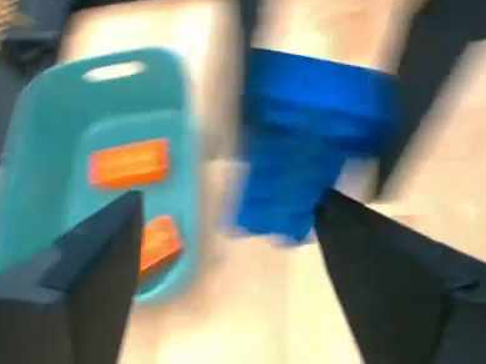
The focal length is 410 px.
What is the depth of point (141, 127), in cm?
38.8
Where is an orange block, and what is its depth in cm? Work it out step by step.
Pixel: (161, 243)
Edge pixels: (161, 216), (161, 267)
Size in the image = 267 - 216 = 51 px
Actual size ~ 4.1 cm
Distance from the camera = focal length * actual size / size in the image = 410 * 4.1 / 51 = 33.0 cm
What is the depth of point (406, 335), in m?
0.07
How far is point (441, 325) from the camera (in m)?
0.06
